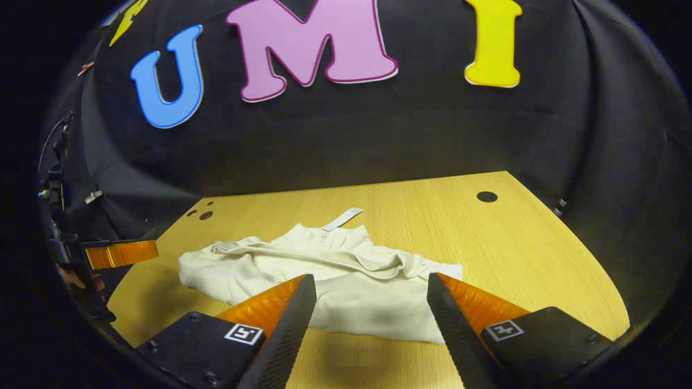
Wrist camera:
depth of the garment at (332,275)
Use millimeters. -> 348 millimeters.
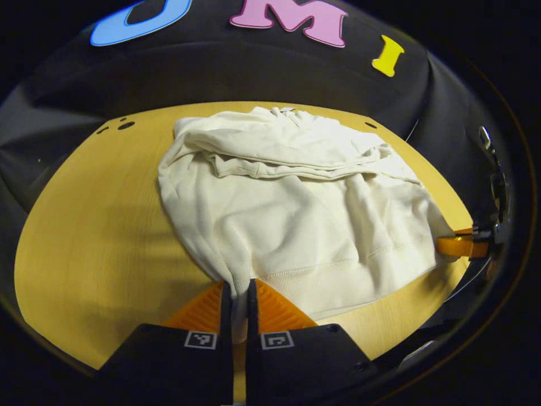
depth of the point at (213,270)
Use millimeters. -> 135 millimeters.
